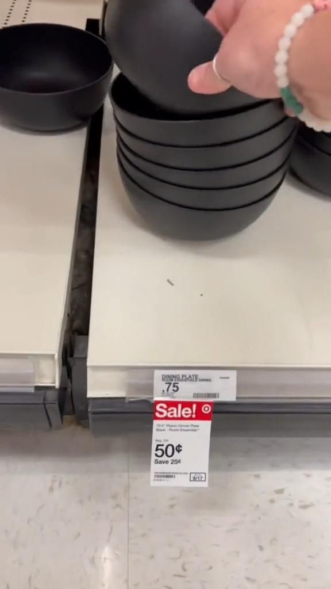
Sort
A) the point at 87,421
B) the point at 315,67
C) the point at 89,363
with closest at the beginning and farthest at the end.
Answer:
the point at 315,67 → the point at 89,363 → the point at 87,421

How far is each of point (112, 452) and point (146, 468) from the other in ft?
0.16

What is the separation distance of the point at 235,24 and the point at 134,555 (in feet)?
1.81

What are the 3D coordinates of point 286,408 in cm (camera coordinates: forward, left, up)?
(64, -13, -12)

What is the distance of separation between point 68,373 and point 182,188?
0.74ft

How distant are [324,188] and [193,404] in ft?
1.09

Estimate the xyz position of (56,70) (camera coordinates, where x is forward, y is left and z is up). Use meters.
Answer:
(0.94, 0.17, 0.35)

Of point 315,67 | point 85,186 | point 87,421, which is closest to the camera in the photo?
point 315,67

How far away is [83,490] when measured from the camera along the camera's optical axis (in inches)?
28.3

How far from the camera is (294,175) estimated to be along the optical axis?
796mm

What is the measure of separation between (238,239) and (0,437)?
1.27 ft

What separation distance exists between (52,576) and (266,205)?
1.54 feet

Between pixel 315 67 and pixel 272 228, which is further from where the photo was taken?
pixel 272 228

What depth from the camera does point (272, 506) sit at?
71cm

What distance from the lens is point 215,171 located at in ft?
1.95

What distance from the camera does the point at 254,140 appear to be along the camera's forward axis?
0.58 meters

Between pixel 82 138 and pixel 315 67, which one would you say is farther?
pixel 82 138

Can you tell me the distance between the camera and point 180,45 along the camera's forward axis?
50cm

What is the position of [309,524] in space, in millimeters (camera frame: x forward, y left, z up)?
(703, -169, -269)

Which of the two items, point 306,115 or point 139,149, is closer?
point 306,115

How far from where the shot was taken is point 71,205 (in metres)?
0.74

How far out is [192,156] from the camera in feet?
1.91

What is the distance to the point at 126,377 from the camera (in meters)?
0.60
